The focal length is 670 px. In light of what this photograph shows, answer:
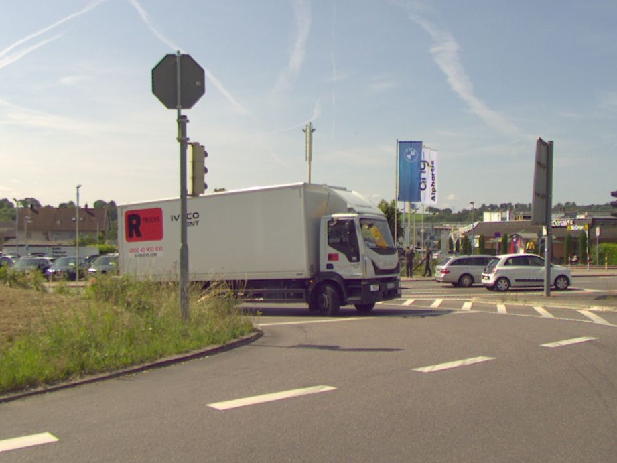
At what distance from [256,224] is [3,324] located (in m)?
9.80

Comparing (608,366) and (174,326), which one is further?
(174,326)

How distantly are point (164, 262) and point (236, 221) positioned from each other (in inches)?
120

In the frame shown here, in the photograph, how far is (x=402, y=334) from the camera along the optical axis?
39.3 ft

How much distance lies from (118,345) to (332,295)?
32.6 feet

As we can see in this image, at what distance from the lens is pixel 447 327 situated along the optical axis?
13.2 m

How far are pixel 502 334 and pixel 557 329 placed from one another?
1.31 meters

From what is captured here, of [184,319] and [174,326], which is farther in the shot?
[184,319]

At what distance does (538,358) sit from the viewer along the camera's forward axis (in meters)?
9.05

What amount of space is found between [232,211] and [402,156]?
918 inches

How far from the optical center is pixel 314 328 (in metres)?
13.8

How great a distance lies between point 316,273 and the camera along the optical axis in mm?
18414

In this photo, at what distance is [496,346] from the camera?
397 inches

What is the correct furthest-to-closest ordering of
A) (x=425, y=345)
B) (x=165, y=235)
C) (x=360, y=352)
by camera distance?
(x=165, y=235) → (x=425, y=345) → (x=360, y=352)

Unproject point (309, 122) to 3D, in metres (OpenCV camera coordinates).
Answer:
(0.01, -8.84, 56.31)

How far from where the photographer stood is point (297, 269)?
1829 centimetres

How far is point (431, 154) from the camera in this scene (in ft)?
143

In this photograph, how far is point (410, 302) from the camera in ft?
73.8

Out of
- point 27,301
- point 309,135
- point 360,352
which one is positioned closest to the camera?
point 360,352

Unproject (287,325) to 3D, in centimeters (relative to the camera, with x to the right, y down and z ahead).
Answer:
(-49, 204, 1499)

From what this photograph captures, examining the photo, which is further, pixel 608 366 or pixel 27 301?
pixel 27 301

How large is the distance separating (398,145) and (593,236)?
33.7 metres

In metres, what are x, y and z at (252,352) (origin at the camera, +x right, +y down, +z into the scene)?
(-0.82, 1.67, 9.51)
